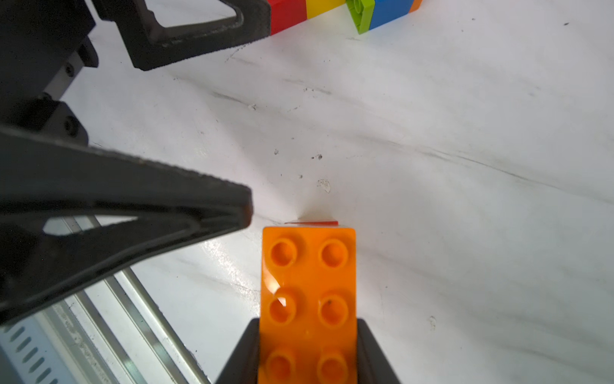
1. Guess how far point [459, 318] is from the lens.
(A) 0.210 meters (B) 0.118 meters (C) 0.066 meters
A
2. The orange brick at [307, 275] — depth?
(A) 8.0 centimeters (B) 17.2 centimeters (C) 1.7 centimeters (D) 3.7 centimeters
A
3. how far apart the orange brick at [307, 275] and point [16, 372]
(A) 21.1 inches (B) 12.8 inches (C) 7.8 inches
B
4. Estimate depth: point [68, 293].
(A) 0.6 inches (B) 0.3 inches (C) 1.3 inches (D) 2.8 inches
D
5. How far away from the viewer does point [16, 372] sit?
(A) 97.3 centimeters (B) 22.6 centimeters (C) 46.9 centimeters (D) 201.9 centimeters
B
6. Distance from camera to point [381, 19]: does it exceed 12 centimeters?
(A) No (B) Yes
B
